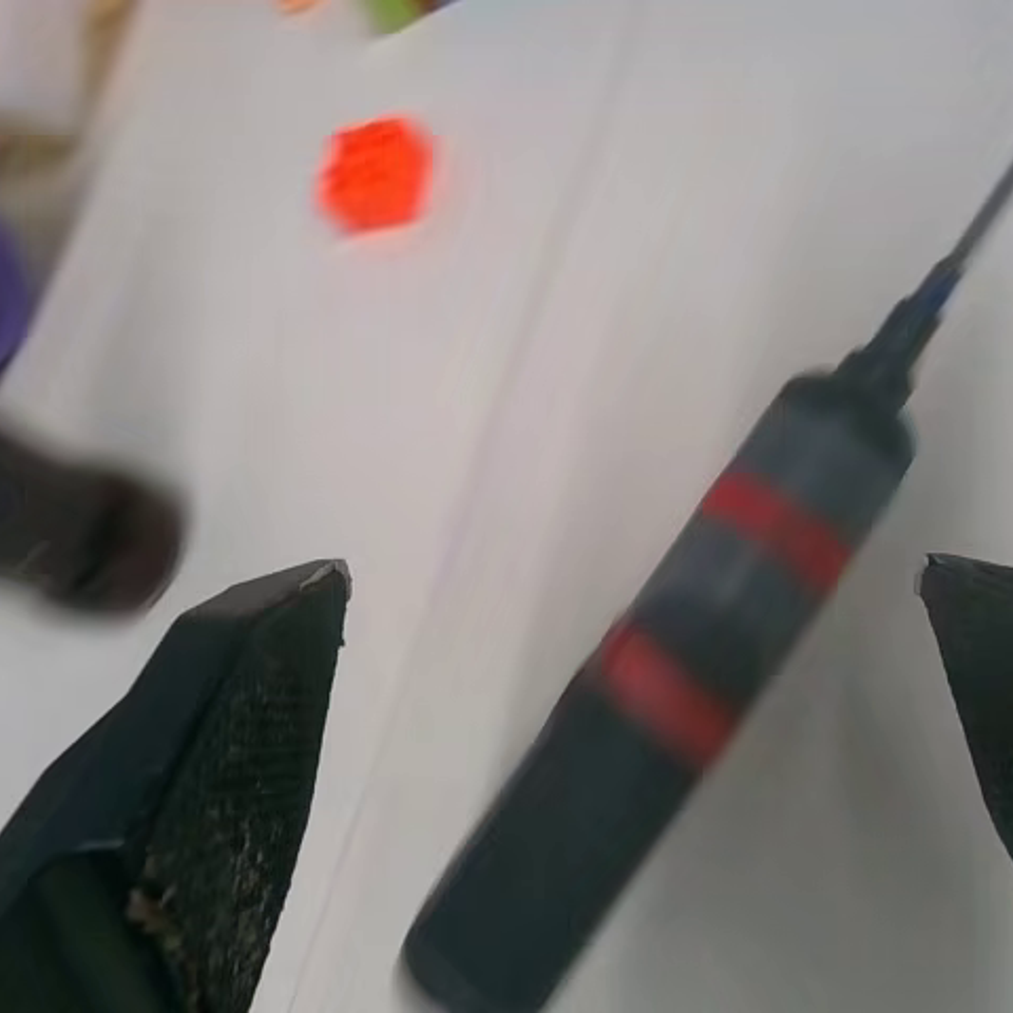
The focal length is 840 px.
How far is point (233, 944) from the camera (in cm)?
6.7
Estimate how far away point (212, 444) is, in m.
0.30
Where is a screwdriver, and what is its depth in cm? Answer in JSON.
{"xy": [659, 697], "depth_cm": 14.0}
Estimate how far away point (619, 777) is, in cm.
13.5
